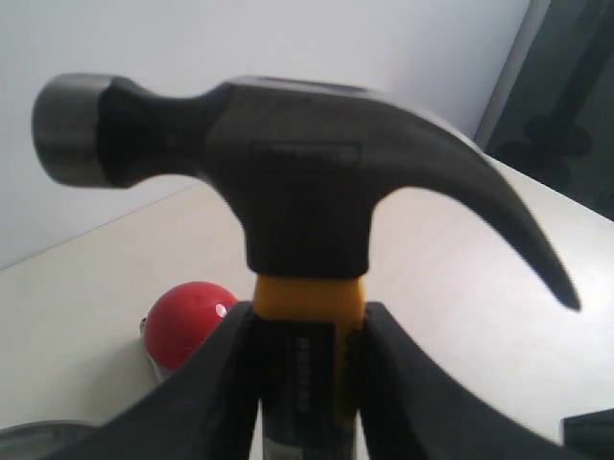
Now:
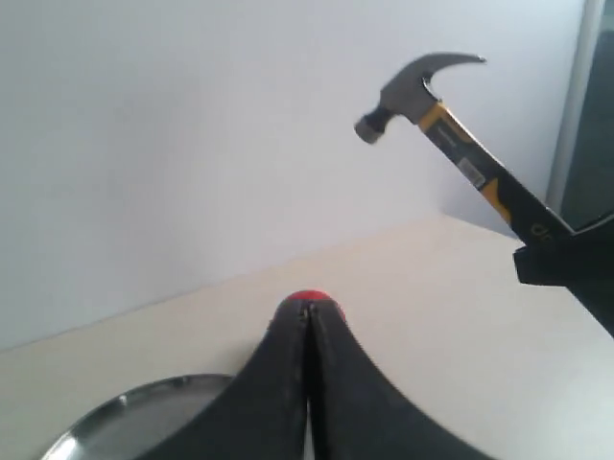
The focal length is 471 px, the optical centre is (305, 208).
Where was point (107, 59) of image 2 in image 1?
out of view
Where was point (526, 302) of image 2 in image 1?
[473, 270]
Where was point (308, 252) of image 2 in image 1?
hidden
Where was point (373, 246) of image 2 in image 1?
hidden
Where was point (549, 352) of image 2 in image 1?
[493, 355]
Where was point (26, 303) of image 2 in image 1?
out of view
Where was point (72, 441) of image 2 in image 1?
out of view
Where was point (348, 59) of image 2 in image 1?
out of view
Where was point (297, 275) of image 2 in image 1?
[200, 230]
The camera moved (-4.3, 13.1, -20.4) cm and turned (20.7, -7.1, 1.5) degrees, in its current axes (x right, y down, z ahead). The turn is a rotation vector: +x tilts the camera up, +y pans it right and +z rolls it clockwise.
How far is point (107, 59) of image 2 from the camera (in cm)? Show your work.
Same point in image 1: out of view, so can't triangulate
Estimated depth ≈ 52.8 cm
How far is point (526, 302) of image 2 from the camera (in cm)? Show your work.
Same point in image 1: (473, 270)
Lens distortion: small
Without the rotation = (473, 270) rotated by (-20.7, 7.1, -1.5) degrees = (574, 464)
Disparity in y = 464 − 302 = 162 px
Pixels from centre = 464 − 208 = 256 px
Depth = (focal length × move down − pixels from centre × move ahead) / disparity = (471 × 13.1 − 256 × (-20.4)) / 162 = (6170.1 − (-5222.4)) / 162 = 11392.5 / 162 = 70.3 cm
